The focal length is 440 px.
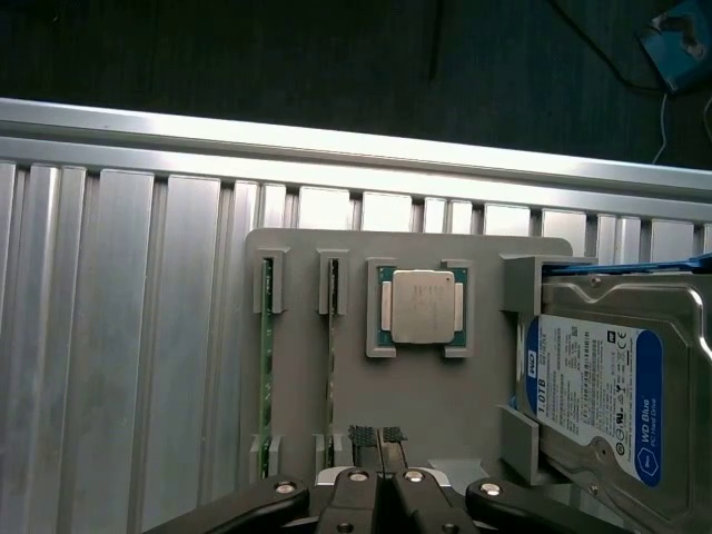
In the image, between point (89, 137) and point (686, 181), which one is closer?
point (89, 137)

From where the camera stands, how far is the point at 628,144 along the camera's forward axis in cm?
121.4

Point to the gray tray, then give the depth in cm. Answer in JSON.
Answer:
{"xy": [445, 401], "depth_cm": 27.1}

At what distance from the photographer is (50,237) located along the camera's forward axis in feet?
0.845

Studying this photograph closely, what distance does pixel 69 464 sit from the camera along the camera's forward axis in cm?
25.6

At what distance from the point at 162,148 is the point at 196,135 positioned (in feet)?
0.073

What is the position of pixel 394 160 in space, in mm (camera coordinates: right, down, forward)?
(25, -71, 279)

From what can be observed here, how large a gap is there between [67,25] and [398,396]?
4.222 ft

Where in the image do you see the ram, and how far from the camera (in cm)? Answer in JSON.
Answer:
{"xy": [332, 367], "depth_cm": 25.6}

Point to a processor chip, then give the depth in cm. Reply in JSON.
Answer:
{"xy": [421, 306], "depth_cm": 25.7}

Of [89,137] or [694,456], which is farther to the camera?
[89,137]

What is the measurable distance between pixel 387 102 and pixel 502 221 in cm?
94.7

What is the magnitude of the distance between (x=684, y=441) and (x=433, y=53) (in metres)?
1.195

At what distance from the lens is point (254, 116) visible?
1102mm

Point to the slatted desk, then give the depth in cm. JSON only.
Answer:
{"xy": [134, 333], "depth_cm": 26.1}

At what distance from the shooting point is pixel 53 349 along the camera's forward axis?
0.843 ft

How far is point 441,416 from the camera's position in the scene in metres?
0.270

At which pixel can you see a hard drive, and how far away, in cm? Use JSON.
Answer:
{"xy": [601, 401], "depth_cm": 19.1}

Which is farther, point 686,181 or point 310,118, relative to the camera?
point 310,118

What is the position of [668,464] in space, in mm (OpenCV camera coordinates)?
(113, 69, 156)

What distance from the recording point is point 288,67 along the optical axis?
3.663ft

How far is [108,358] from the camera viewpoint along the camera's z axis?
0.851 ft
